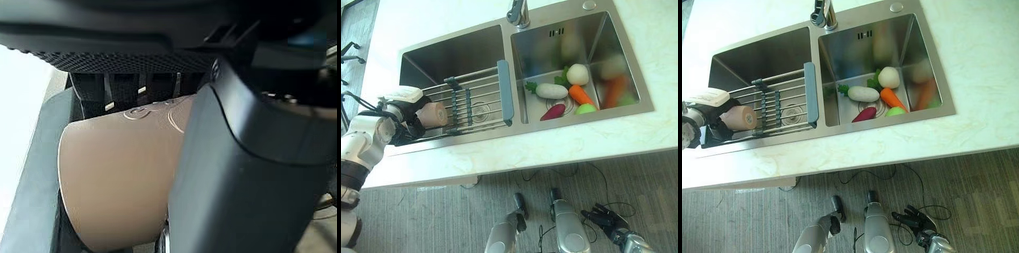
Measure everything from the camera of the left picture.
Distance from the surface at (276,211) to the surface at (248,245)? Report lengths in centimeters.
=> 1.4 centimeters
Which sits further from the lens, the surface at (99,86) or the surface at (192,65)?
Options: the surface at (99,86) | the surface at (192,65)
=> the surface at (99,86)
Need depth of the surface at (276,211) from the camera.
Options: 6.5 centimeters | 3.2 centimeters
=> 6.5 centimeters
